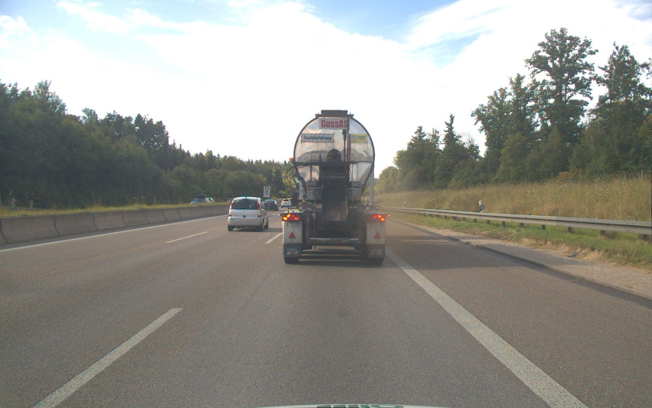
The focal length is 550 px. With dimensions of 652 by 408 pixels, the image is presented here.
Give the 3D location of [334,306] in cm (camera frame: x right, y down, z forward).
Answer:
(5, 144, 784)

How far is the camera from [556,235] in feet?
57.5

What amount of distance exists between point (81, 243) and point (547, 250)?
15231 millimetres

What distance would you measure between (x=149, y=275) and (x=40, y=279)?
6.41 feet

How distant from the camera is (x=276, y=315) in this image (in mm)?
7227

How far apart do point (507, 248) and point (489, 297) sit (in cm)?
907

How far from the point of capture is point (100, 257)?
14.1 metres

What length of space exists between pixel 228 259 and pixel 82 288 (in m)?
4.91

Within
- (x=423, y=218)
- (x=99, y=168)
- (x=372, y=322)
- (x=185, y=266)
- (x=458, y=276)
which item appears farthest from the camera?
(x=99, y=168)

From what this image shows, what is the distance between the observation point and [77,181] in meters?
72.6

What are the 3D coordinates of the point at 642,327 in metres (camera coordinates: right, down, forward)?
(3.82, 1.48, 6.74)

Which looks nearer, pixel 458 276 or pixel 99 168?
pixel 458 276

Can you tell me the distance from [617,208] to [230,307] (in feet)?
57.7

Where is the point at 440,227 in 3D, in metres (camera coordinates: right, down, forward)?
(5.96, 1.40, 29.78)

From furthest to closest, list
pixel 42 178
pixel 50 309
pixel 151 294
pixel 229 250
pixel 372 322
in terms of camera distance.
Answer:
pixel 42 178 → pixel 229 250 → pixel 151 294 → pixel 50 309 → pixel 372 322

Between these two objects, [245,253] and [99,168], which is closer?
[245,253]

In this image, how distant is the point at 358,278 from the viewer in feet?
35.3

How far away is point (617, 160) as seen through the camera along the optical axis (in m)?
62.7

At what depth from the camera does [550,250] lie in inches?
649

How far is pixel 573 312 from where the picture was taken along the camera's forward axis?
764cm

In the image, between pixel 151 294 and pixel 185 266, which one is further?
pixel 185 266

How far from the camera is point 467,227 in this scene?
2675 cm

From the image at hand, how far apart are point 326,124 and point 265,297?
5.78 m
